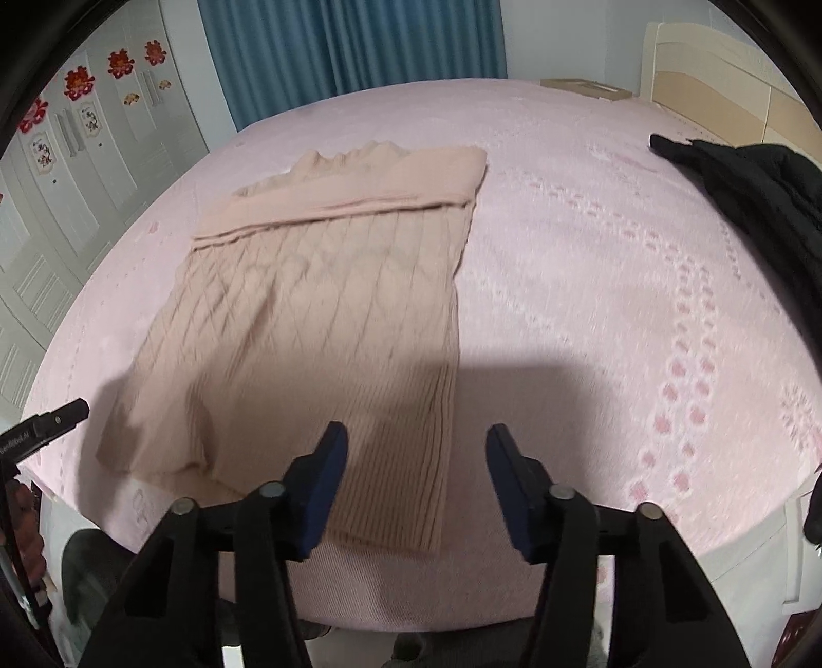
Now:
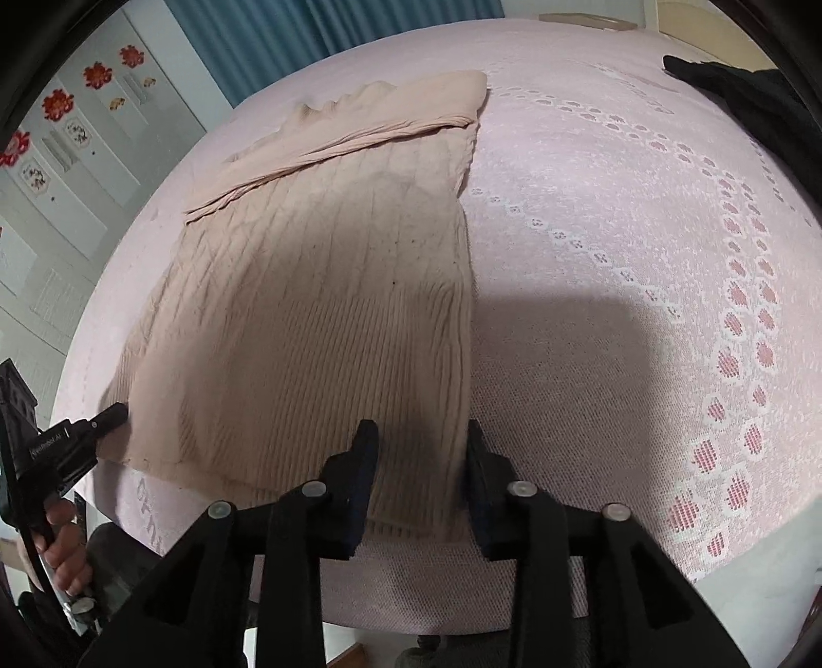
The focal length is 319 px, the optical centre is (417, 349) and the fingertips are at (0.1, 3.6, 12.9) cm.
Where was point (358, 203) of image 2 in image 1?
[370, 270]
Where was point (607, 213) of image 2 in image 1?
[575, 300]
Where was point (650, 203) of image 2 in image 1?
[612, 291]
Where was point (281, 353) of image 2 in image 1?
[288, 389]
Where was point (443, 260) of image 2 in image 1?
[435, 338]
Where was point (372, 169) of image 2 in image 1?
[379, 236]
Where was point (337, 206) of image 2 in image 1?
[346, 267]
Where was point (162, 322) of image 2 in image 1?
[171, 342]
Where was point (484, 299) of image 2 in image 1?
[468, 369]
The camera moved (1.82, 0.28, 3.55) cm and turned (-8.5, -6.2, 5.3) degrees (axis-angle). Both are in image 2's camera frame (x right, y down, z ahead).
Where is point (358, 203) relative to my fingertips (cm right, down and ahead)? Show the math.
Same point in image 1: (370, 270)
Lens distortion: small
Without the rotation = (370, 270) rotated by (8.5, 6.2, -5.3) degrees = (394, 222)
Shift in x = 394 - 358 = 36 px
Pixels from centre = 394 - 417 = -23 px
Depth = (focal length * move right - pixels from centre * move ahead) / shift = (319 * 1.82 - (-23) * 3.55) / 36 = (580.58 - (-81.65)) / 36 = 662.23 / 36 = 18.4 cm
Right of the camera ~ -3.7 cm
Down from the camera ~ -9.2 cm
Offset = (right, down, depth) - fingertips = (-3.7, -9.2, 18.4) - (0.1, 3.6, 12.9) = (-3.8, -12.8, 5.5) cm
Is that point where the fingertips would close? no
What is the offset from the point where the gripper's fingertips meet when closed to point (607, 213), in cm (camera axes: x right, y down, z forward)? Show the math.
Same point in image 1: (575, 300)
Lens distortion: too large to triangulate
Depth by eye ~ 13.9 cm
Right of the camera ~ 10.3 cm
Down from the camera ~ -7.4 cm
Offset = (right, down, depth) - fingertips = (10.3, -7.4, 13.9) - (0.1, 3.6, 12.9) = (10.2, -11.0, 1.0) cm
Is that point where the fingertips would close? no
